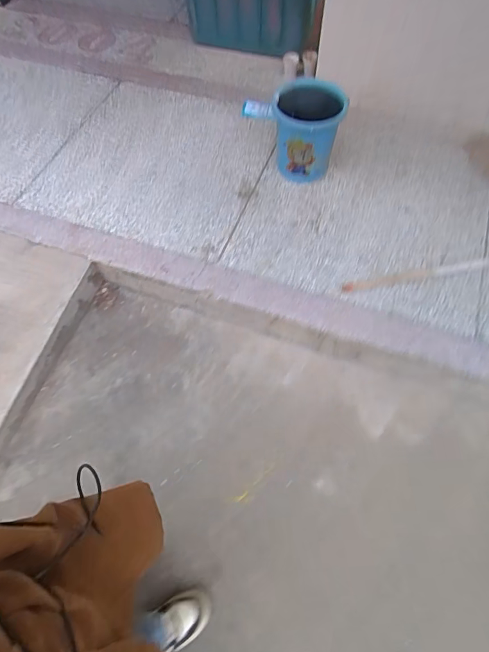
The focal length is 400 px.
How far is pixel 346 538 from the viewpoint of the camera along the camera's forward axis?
1001 millimetres

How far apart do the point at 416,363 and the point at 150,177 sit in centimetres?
112.5

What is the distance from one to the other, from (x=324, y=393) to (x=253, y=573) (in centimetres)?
50.6

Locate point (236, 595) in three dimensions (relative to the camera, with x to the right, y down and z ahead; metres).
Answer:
(-0.020, 0.667, 0.999)

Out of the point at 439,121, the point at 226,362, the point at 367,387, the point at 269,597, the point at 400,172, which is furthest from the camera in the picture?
the point at 439,121

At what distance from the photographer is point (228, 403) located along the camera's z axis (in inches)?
48.79

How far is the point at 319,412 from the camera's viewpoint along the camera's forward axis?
1181 mm

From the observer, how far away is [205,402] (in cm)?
124.4

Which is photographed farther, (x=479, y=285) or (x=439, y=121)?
(x=439, y=121)

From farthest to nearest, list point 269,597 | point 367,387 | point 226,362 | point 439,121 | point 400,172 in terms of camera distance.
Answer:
point 439,121 > point 400,172 > point 226,362 > point 367,387 > point 269,597

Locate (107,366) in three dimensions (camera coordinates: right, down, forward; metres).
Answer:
(-0.437, 0.128, 1.288)

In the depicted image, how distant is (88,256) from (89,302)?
15.2 centimetres

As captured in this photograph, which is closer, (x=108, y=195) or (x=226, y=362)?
(x=226, y=362)

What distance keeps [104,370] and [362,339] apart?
80.1 centimetres

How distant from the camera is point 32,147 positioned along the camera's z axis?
5.203 ft

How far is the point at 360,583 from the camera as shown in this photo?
3.123 feet

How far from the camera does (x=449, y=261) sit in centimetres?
127.5

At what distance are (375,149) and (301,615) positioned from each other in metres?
1.47

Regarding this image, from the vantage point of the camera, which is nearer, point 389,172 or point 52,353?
point 52,353

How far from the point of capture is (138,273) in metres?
1.29

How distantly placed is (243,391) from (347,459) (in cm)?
35.9

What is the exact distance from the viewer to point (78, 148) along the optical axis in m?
1.56

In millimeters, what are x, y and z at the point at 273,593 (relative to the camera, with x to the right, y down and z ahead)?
(71, 653, 988)
